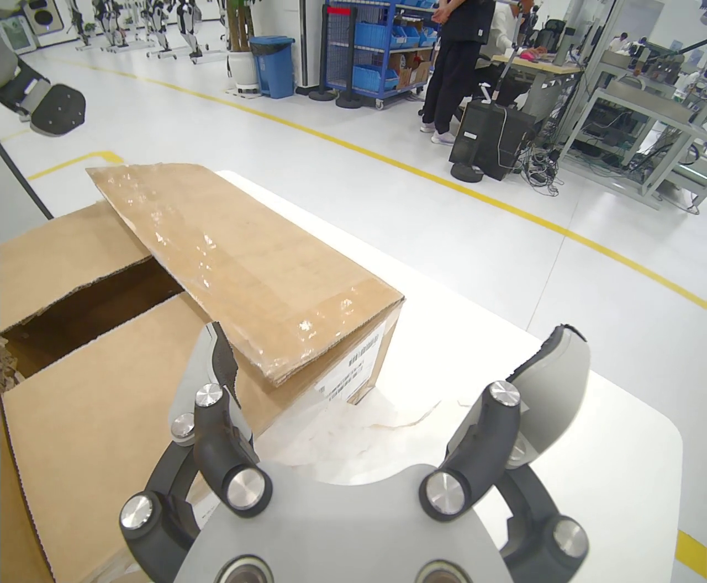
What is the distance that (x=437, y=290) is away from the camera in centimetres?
43.5

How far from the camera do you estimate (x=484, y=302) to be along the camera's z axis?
4.057 ft

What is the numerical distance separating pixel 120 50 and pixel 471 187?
5.388 m

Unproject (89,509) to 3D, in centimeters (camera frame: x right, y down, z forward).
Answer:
(-11.4, 9.4, 10.9)

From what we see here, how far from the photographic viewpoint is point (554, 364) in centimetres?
7.4

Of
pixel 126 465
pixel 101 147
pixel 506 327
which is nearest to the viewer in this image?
pixel 126 465

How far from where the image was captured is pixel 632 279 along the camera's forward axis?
1398mm

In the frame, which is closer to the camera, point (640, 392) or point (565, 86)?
point (640, 392)

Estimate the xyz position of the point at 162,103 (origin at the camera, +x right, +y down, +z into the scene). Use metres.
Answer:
(-2.000, -2.032, 2.719)

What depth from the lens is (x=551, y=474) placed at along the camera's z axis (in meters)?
0.272

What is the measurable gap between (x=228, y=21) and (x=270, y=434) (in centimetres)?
407.5

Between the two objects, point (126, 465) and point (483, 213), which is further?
point (483, 213)

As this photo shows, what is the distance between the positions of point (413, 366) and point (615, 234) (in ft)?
7.166

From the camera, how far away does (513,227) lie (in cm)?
163.3

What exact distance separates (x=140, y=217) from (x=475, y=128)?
227.5cm

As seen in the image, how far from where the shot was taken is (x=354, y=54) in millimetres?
2773

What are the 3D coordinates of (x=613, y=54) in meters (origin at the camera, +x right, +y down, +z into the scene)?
(2.256, -2.051, 1.988)

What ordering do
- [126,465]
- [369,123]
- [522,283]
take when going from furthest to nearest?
1. [369,123]
2. [522,283]
3. [126,465]

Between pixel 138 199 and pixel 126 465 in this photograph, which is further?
pixel 138 199

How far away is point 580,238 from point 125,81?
16.745 ft

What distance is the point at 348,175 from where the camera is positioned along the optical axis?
193.2 centimetres

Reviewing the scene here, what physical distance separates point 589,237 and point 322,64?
10.224 ft
